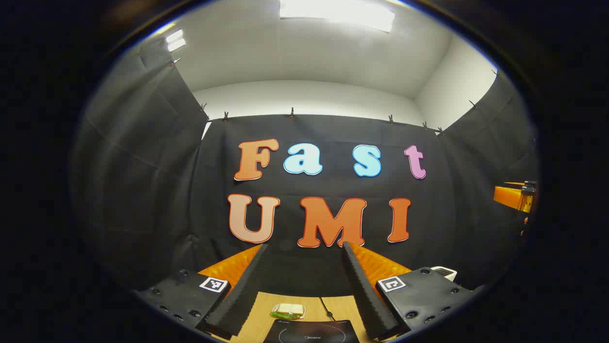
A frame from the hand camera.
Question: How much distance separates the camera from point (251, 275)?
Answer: ~0.083 metres

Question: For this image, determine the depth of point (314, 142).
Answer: ~0.965 metres

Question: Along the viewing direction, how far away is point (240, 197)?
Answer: ~0.805 metres

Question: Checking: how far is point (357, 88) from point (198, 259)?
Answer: ~2.963 metres

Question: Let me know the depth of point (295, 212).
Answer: ~0.765 metres

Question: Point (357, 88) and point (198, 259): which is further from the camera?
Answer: Point (357, 88)

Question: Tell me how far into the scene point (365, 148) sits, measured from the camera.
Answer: ~0.927 metres

